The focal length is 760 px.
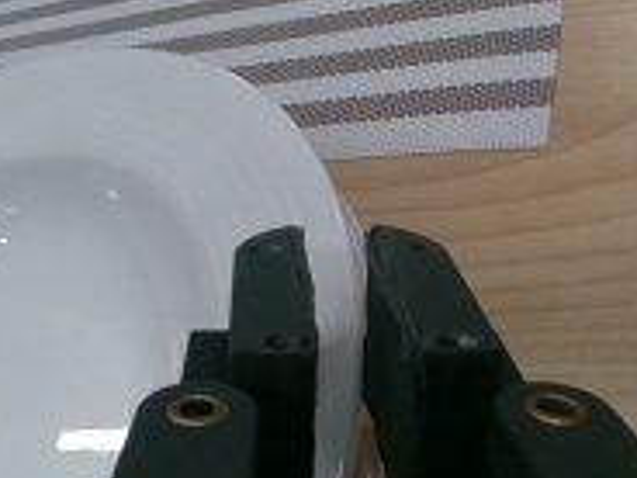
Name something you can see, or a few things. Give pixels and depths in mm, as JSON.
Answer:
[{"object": "placemat", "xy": [233, 5], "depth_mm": 292}]

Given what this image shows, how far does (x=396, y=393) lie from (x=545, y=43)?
16.5cm

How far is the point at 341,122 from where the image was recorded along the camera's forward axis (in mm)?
227

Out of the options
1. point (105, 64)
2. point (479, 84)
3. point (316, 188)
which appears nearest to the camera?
point (316, 188)

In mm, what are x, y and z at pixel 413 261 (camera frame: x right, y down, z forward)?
(12, 3, 96)

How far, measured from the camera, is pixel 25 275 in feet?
0.614

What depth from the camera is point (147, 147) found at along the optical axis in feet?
0.552

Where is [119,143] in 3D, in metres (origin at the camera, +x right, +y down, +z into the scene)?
(-0.047, -0.022, 0.173)

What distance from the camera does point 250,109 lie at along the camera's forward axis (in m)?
0.153

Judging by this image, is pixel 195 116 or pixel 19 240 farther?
pixel 19 240

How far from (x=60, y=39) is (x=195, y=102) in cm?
19.0

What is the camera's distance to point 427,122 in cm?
21.5

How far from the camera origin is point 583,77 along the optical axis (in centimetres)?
20.6

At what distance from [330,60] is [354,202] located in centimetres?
6.4

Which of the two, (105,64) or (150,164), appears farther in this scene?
(105,64)

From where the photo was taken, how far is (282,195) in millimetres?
126

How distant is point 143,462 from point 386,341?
0.034m

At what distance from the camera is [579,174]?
186 mm
